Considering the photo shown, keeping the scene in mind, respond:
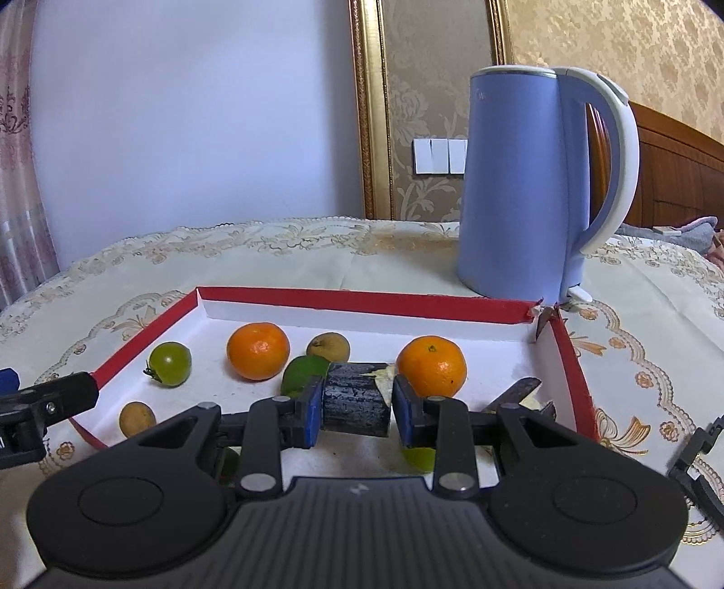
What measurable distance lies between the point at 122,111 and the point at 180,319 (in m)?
0.974

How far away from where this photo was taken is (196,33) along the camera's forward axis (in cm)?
67.0

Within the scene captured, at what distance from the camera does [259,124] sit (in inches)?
32.26

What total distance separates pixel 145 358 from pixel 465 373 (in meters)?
0.253

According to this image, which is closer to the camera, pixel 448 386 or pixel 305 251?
pixel 448 386

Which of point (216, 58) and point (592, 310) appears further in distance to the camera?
point (216, 58)

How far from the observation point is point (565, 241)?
0.272 m

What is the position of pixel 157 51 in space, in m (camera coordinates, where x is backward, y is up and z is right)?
(-0.679, 0.763, -0.613)

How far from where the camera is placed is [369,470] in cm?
16.7

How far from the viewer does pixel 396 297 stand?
26.8cm

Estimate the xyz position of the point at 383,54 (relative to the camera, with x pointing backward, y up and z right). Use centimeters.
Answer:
(-66.1, 60.2, 6.2)

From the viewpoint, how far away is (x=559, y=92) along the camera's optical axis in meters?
0.217

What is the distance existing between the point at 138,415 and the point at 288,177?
832 millimetres

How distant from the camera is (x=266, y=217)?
3.080 feet

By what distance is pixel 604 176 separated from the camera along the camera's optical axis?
2.327ft

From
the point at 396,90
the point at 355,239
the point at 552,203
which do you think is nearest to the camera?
the point at 552,203

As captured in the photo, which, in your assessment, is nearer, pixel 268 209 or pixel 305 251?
pixel 305 251

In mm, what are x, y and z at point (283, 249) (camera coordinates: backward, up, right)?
(-492, 78, -111)

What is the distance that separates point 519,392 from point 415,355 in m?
0.066

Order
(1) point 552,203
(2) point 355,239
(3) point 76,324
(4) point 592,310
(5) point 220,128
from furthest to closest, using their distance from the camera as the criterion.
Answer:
(5) point 220,128
(2) point 355,239
(3) point 76,324
(4) point 592,310
(1) point 552,203

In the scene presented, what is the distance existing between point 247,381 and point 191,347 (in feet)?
0.280

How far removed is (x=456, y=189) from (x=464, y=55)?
14.49 inches

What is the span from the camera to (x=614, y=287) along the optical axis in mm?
322
